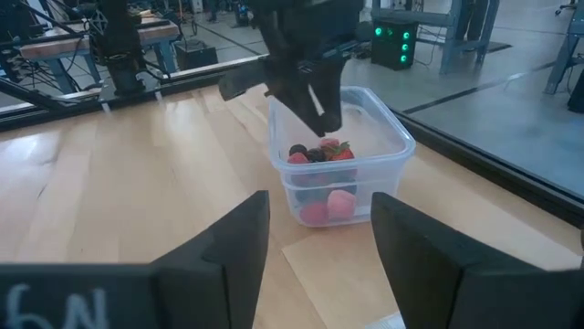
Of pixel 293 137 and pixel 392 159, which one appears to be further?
pixel 293 137

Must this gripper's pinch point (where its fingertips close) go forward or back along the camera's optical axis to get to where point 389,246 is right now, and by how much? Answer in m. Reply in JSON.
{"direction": "back", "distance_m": 0.019}

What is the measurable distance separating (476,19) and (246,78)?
417.9 cm

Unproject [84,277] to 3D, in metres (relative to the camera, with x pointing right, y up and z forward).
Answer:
(-0.025, -0.014, 0.036)

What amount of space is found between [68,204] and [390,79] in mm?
3348

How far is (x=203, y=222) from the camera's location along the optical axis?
0.312 meters

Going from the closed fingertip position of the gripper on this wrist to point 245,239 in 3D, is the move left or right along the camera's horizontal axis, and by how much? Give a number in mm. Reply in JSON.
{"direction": "left", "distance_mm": 22}

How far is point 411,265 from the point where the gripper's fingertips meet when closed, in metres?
0.039

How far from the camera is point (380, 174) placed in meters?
0.259

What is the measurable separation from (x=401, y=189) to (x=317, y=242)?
125 millimetres

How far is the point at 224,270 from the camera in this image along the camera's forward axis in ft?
0.201

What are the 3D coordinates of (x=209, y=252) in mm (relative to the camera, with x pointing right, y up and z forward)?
(-17, -19, 63)

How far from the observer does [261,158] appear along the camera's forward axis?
0.410 meters

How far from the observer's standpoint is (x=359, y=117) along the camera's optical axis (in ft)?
1.230

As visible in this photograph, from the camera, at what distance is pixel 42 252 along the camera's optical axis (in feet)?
0.959

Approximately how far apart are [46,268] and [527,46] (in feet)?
16.844

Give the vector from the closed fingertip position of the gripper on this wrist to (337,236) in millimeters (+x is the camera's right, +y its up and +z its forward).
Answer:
(33, -52, 179)

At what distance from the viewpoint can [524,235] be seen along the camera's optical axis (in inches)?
10.74

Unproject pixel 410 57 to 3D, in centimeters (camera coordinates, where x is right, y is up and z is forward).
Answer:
(137.1, 122.7, 342.8)

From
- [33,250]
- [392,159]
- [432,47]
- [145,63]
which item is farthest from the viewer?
[432,47]

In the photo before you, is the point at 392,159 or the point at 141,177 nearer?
the point at 392,159

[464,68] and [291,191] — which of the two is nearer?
[291,191]

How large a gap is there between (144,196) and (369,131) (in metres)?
0.281

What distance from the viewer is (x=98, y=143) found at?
1.619ft

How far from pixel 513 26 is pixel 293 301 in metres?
6.059

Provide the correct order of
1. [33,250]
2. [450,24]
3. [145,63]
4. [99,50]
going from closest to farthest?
[33,250]
[99,50]
[145,63]
[450,24]

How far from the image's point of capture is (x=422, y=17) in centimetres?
326.7
